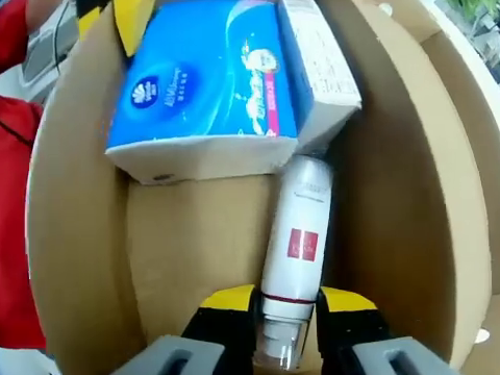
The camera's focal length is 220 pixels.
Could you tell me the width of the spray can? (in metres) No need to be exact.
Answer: About 0.03 metres.
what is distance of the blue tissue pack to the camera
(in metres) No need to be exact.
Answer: About 0.09 metres.
